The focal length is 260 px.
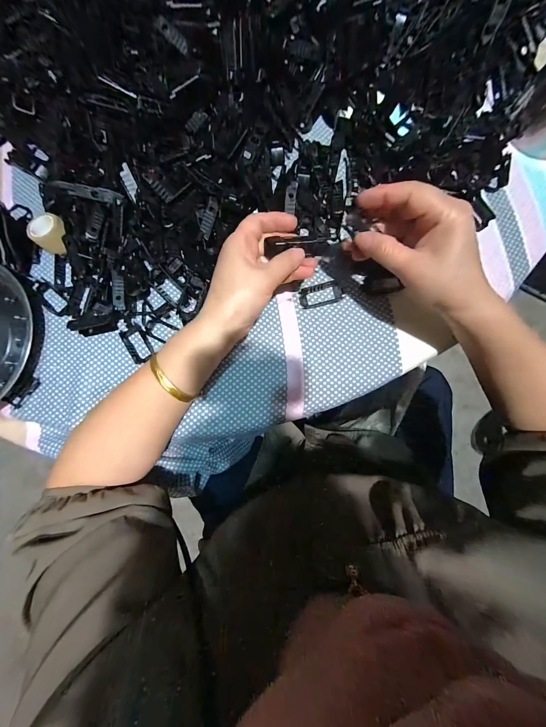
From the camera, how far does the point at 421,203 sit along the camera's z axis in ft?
0.63

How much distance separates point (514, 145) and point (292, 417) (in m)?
0.42

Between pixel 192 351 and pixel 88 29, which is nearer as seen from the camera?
pixel 192 351

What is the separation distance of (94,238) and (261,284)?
20.8 cm

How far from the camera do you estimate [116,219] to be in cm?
28.6

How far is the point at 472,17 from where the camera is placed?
1.024ft

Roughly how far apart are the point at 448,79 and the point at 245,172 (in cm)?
27.6

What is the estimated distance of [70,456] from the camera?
22.9 centimetres

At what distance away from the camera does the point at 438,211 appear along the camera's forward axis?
190 millimetres

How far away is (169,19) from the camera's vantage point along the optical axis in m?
0.27

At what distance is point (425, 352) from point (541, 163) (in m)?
0.28

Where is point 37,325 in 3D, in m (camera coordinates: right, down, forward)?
(-0.270, -0.043, 0.295)

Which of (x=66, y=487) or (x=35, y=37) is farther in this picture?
(x=35, y=37)

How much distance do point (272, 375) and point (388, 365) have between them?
0.13m

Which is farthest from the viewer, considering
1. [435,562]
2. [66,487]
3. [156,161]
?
[156,161]

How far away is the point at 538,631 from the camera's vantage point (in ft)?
0.50

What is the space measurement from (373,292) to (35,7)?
512 mm

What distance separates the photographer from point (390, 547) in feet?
0.74

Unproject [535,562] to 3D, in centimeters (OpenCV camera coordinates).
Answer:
(16.6, 12.6, 16.4)

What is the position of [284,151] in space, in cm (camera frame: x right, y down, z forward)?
(1.4, -25.6, 31.7)

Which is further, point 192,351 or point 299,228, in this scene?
point 299,228

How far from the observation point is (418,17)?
314mm

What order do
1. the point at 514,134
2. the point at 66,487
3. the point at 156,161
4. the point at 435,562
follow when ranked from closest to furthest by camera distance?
the point at 435,562 → the point at 66,487 → the point at 156,161 → the point at 514,134
